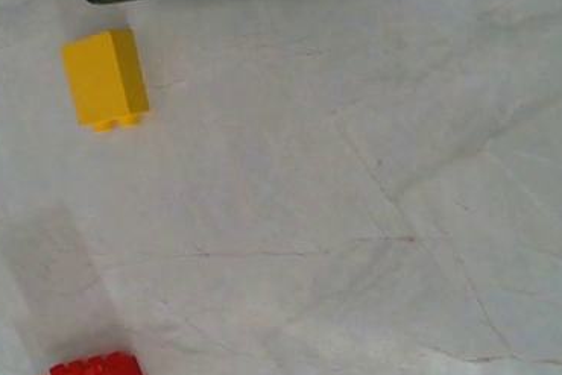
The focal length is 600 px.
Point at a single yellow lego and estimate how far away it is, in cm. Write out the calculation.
Location: (105, 79)
Endpoints: (95, 34), (115, 126)
Size in pixels = sqrt((115 - 95)**2 + (126 - 34)**2) = 94 px
Physical size ~ 4.2 cm
Depth = focal length * physical size / size in pixels = 600 * 4.2 / 94 = 26.8 cm
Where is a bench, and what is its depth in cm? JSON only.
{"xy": [419, 222], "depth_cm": 22.8}
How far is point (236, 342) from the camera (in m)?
0.287
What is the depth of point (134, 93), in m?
0.268
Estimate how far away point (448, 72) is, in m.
0.209
